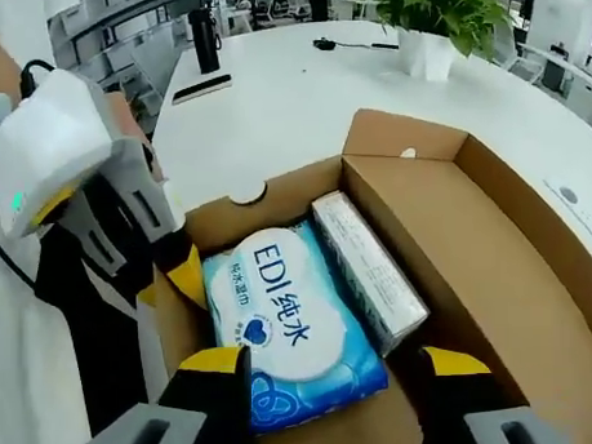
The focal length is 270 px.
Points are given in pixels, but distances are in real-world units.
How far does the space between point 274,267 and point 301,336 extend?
2.04 inches

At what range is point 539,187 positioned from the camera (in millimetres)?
284

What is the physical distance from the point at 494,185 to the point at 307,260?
0.659 feet

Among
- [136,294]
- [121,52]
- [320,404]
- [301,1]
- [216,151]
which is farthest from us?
[301,1]

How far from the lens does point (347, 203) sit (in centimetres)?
20.5

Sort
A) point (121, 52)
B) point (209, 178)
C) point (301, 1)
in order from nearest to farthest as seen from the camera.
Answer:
point (209, 178) < point (121, 52) < point (301, 1)

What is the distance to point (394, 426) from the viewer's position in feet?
0.482

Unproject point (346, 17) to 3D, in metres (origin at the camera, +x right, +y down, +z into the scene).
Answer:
(0.840, -3.882, 4.050)

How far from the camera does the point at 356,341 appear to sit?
0.487 feet

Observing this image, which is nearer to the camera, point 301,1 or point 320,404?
point 320,404

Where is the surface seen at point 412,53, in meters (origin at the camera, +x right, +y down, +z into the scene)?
(0.267, -0.410, 0.524)

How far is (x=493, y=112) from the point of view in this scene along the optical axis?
441 millimetres

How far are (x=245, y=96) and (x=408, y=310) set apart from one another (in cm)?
55.2

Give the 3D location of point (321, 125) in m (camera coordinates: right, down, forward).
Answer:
(0.039, -0.155, 0.420)

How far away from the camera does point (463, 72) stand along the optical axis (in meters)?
0.621

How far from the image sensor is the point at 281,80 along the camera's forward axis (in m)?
0.595

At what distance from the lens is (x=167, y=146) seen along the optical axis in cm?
44.6

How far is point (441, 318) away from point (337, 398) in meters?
0.077

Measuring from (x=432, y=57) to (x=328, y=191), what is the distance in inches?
21.45

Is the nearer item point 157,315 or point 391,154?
point 157,315

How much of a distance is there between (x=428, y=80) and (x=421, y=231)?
591mm

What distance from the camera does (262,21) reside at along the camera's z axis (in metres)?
3.867

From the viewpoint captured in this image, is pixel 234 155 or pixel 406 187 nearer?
pixel 406 187
